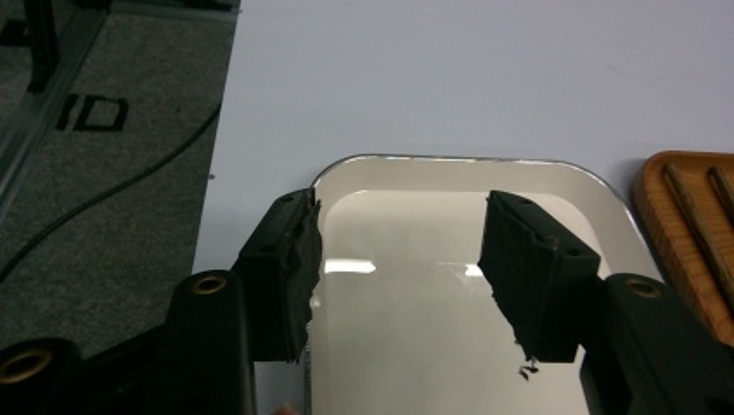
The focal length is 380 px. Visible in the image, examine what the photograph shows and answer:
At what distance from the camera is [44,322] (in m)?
0.667

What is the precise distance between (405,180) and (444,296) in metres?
0.056

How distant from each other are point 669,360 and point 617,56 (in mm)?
289

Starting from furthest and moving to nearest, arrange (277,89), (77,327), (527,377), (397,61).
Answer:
(77,327), (397,61), (277,89), (527,377)

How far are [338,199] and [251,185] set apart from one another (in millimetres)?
40

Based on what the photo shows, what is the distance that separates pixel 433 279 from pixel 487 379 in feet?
0.141

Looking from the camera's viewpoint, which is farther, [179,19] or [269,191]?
[179,19]

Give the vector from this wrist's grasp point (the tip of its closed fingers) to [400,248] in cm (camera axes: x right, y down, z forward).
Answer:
(0.5, 1.1, 5.3)

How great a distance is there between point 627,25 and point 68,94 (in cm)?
111.9

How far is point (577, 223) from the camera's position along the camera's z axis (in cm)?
18.7

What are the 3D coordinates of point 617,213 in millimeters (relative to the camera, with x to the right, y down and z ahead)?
(119, 3, 176)

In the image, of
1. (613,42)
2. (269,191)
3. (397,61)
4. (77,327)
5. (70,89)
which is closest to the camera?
(269,191)

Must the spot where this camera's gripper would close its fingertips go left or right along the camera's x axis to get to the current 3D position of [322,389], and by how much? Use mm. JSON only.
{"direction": "left", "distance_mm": 25}

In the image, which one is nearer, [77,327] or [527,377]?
[527,377]

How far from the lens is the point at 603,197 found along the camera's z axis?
0.180m

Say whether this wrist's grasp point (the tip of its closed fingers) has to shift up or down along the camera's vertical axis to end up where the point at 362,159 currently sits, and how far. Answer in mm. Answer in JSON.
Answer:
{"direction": "up", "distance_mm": 28}

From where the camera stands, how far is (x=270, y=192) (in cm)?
17.0

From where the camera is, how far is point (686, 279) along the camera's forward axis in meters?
0.165

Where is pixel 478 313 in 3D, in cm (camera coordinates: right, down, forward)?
(4.7, 4.4, 15.6)

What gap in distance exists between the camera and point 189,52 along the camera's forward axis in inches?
40.69

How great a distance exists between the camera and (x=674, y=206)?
0.652 feet

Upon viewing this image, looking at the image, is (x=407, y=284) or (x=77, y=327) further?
(x=77, y=327)

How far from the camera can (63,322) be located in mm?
671

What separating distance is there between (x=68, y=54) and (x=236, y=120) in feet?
3.605

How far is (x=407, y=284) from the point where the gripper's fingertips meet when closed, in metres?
0.052

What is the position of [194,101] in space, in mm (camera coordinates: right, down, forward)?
(-436, -271, 955)

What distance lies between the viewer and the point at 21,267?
2.312 ft
